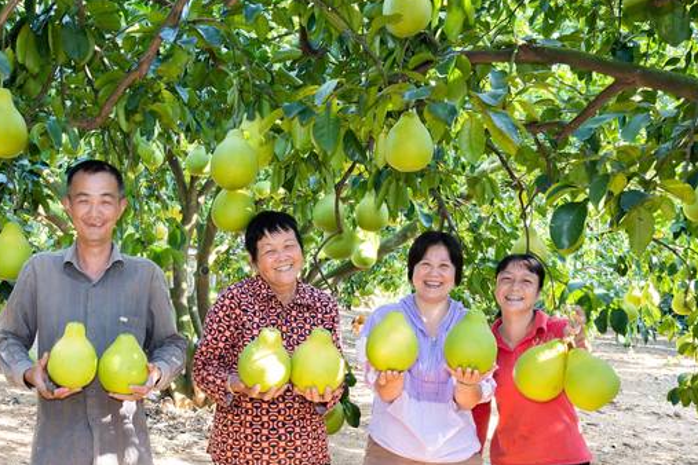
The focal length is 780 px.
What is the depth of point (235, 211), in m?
2.942
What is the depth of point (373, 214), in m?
3.334
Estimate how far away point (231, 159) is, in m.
2.305
